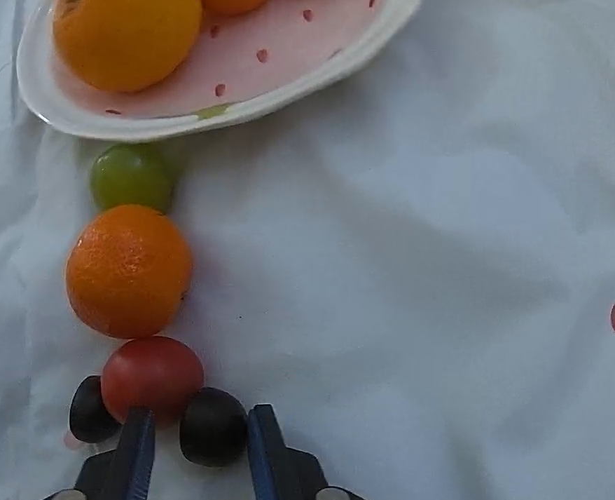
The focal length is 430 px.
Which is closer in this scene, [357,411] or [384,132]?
[357,411]

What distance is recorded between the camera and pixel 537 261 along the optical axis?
124 mm

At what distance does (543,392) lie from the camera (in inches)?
4.36

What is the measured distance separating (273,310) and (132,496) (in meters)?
0.07

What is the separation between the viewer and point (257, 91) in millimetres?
161

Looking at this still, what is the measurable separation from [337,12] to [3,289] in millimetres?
188

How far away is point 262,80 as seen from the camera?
16.5cm

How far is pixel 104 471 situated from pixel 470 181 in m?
0.13

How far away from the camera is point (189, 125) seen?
0.14 metres

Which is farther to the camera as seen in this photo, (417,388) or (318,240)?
(318,240)

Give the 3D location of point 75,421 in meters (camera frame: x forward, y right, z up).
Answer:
(0.121, -0.076, -0.057)

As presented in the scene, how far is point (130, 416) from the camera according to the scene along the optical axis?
0.10 meters

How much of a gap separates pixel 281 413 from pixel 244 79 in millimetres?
129

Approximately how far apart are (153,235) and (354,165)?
2.72 inches

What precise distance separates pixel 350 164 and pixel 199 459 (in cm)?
10.5

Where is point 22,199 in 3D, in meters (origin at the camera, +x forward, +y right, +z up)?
(0.162, -0.124, 0.027)

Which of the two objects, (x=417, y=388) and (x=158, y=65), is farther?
(x=158, y=65)

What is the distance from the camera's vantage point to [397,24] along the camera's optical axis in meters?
0.14

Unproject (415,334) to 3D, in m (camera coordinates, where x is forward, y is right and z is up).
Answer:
(0.124, 0.033, -0.024)

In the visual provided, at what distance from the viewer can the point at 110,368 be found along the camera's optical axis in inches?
4.71

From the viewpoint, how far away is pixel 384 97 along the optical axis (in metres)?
0.15
